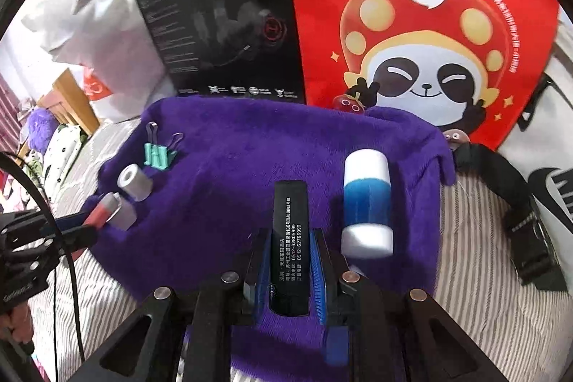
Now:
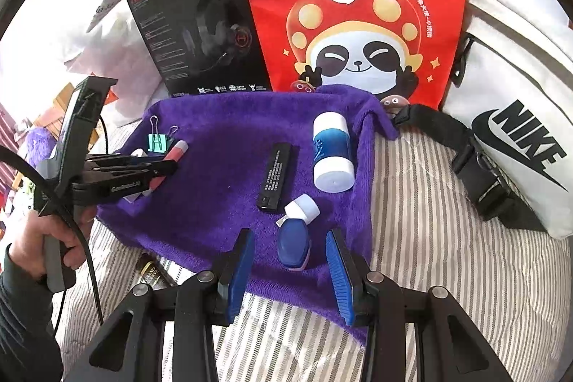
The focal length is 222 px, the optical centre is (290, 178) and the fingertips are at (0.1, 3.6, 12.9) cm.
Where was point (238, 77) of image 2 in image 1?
[263, 77]
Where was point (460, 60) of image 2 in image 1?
[532, 102]
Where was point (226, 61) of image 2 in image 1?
[248, 56]
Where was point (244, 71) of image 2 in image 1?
[271, 72]
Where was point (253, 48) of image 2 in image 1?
[288, 43]
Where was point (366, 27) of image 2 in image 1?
[448, 43]
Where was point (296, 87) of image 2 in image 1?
[341, 103]
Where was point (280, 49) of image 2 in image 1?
[327, 50]
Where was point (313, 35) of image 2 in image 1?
[377, 40]
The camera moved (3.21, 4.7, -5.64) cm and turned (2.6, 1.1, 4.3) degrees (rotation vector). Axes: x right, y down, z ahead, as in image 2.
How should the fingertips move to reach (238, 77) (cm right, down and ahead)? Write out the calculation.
Same point in image 1: (263, 77)
Lens distortion: too large to triangulate
Estimated depth ≈ 29.4 cm
Right of the camera ≈ -7.6 cm
Down from the camera ≈ -14.8 cm
Offset = (right, down, depth) - fingertips = (-7.6, -14.8, 29.4) - (0.1, 3.6, 12.9) = (-7.7, -18.4, 16.5) cm
Would the fingertips close on that exact spot? no
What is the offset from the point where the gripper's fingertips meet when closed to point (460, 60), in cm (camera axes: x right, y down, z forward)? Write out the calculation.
Same point in image 1: (532, 102)
Lens distortion: too large to triangulate
Estimated depth ≈ 16.6 cm
Right of the camera ≈ 18.9 cm
Down from the camera ≈ -13.2 cm
Offset = (right, down, depth) - fingertips = (18.9, -13.2, 16.6) - (0.1, 3.6, 12.9) = (18.8, -16.8, 3.7) cm
Would the fingertips close on that exact spot? no
